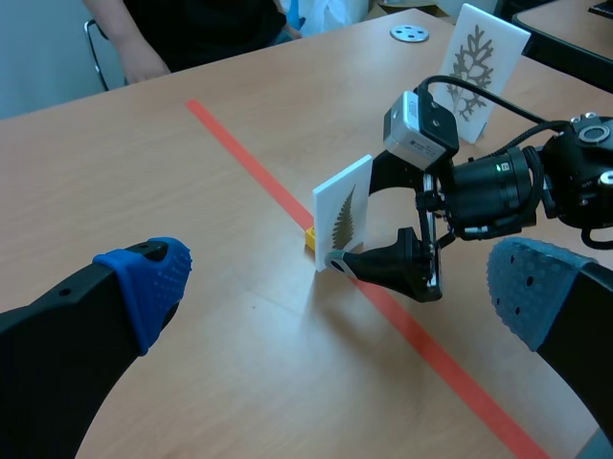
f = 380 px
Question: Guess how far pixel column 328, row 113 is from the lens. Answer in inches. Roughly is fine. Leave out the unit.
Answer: 22

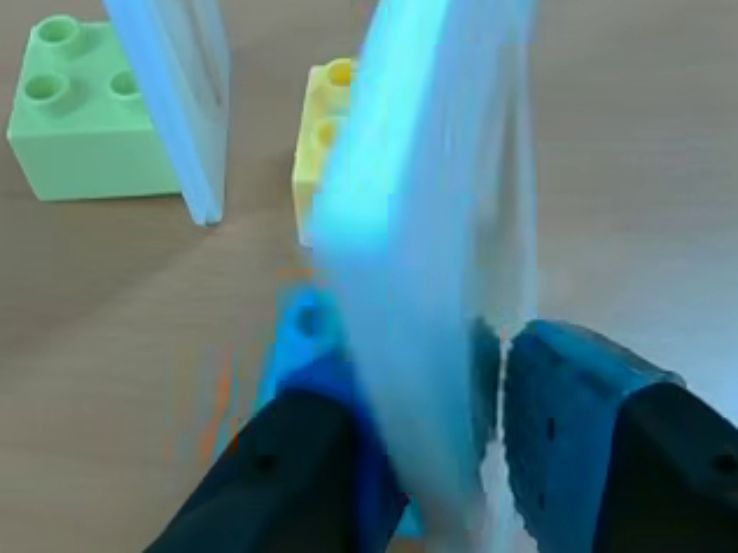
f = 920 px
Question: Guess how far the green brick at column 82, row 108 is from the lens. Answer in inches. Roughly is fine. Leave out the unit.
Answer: 7

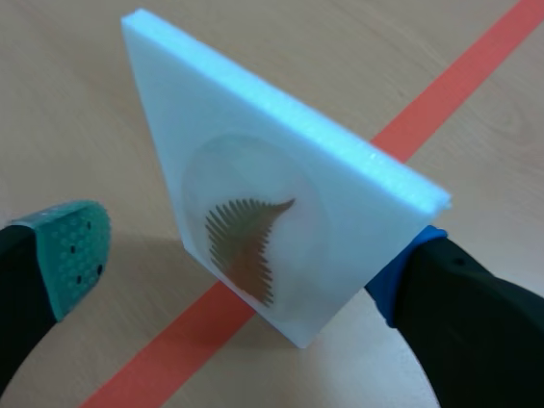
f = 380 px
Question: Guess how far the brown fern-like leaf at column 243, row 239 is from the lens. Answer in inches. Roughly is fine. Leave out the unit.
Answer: 4

